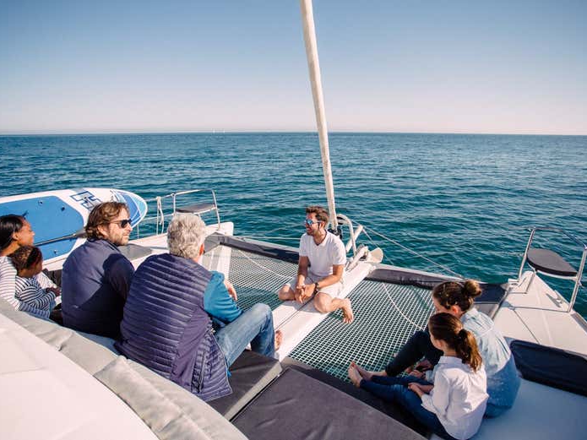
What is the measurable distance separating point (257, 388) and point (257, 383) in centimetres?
3

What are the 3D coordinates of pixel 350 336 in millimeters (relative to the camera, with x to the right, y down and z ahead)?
(703, 1444, 3434)

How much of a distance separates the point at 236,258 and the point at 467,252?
804cm

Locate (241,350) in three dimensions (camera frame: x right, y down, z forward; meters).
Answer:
(-0.41, 1.05, 2.24)

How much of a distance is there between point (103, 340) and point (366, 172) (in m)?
26.3

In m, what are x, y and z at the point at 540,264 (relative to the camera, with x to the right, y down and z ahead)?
(3.31, 0.60, 3.68)

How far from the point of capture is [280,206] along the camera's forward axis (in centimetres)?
1484

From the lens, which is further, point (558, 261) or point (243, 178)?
point (243, 178)

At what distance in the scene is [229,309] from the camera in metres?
2.06

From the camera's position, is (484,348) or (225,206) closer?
(484,348)

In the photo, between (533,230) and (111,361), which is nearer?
(111,361)

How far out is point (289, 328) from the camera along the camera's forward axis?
127 inches

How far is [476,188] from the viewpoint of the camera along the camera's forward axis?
61.9ft

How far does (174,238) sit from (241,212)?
12.5m

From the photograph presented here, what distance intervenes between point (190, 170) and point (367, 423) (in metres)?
28.6

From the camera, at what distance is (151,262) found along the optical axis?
1.72 m

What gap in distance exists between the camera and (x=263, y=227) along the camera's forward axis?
40.1ft

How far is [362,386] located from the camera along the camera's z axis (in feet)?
8.03

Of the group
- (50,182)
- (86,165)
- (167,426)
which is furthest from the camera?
(86,165)

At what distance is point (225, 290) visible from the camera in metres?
2.00

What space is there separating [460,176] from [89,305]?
2779 cm

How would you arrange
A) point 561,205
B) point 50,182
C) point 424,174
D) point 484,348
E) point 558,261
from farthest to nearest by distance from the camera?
point 424,174 → point 50,182 → point 561,205 → point 558,261 → point 484,348

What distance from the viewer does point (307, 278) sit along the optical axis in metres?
4.07
